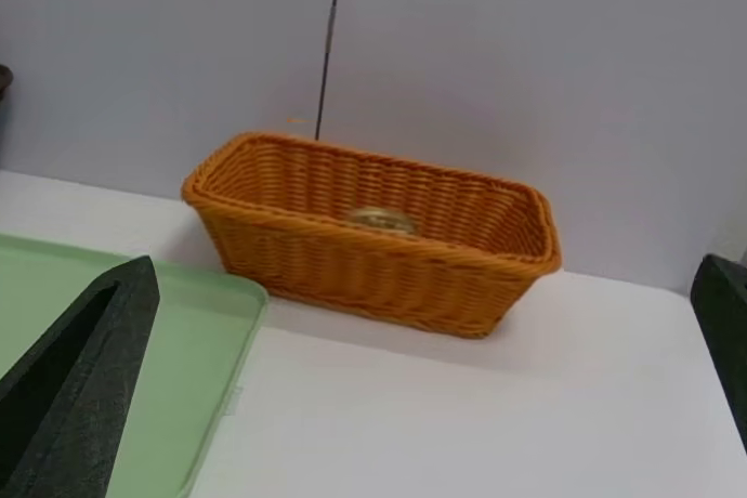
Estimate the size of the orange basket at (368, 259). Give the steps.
Physical span ~ 27.0 cm
Edges: (183, 198), (551, 271)
Span in pixels = sqrt((551 - 183)**2 + (271 - 198)**2) = 375 px
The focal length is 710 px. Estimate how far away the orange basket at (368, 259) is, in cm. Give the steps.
Depth = focal length * physical span / span in pixels = 710 * 27.0 / 375 = 51.1 cm
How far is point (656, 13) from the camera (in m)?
0.603
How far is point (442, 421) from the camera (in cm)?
46.9
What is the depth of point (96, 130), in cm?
69.7
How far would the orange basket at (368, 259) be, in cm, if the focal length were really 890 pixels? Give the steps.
Depth = focal length * physical span / span in pixels = 890 * 27.0 / 375 = 64.1 cm
